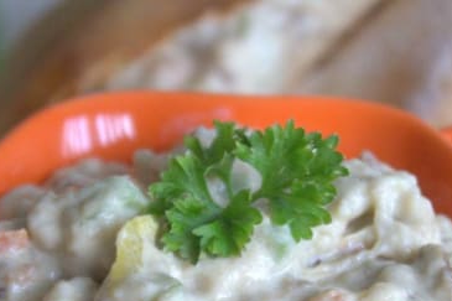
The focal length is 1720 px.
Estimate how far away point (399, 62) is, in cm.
35.0
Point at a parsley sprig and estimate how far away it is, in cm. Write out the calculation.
Pixel: (240, 209)
Edges: (156, 214), (342, 157)
Span in the image = sqrt((342 - 156)^2 + (214 - 157)^2) = 195 px
Actual span: about 2.9 cm
Depth = focal length * actual span / span in the image = 1720 * 2.9 / 195 = 25.6 cm
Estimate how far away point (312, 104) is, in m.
0.30
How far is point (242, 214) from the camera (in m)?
0.25
